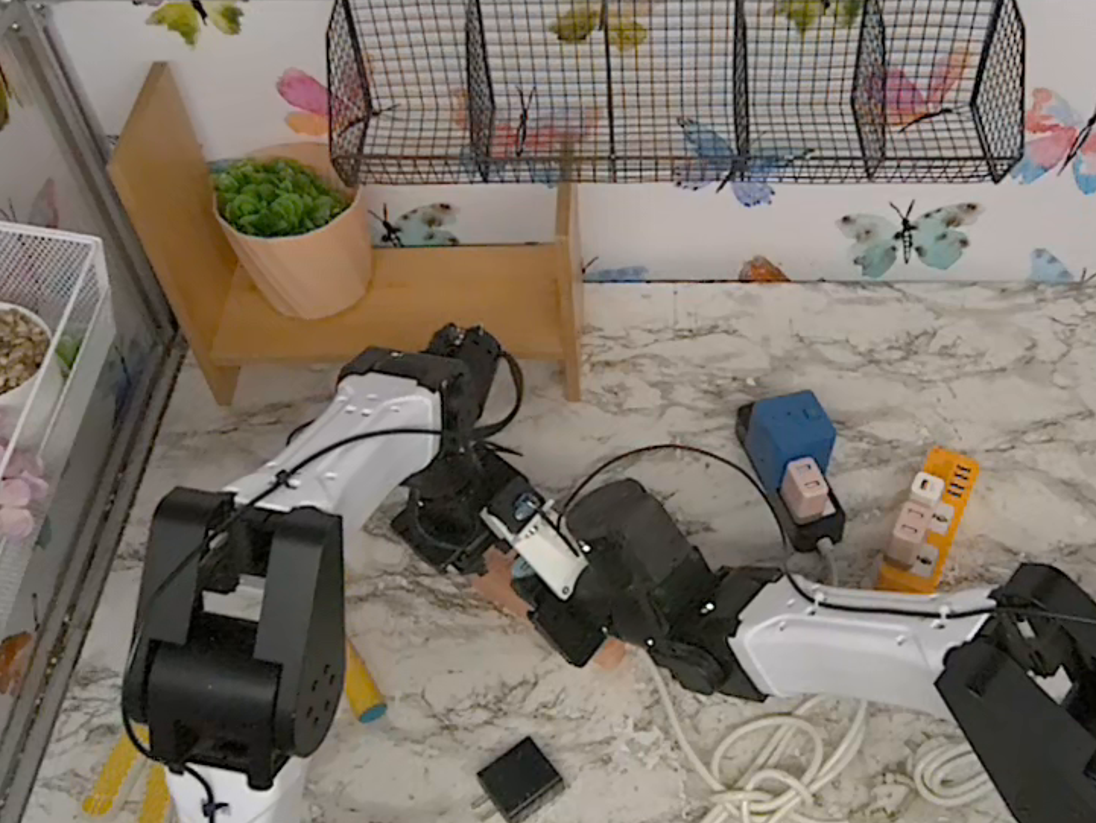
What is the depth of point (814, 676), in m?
0.679
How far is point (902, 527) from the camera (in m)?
0.968
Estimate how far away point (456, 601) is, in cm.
100.9
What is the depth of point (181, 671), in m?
0.565
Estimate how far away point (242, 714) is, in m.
0.562
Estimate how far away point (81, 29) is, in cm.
101.3
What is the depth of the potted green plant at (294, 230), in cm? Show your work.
Real size ≈ 13.8 cm
Edges: (216, 230), (371, 230)
Size in pixels = 371 - 216 = 155 px
Focal length ≈ 1150 px
Distance from the camera = focal length × real size / size in pixels = 1150 × 13.8 / 155 = 102.4 cm
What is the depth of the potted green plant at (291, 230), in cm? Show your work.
Real size ≈ 16.6 cm
Edges: (291, 142), (291, 318)
Size in pixels = 318 - 142 = 176 px
Distance from the camera = focal length × real size / size in pixels = 1150 × 16.6 / 176 = 108.5 cm
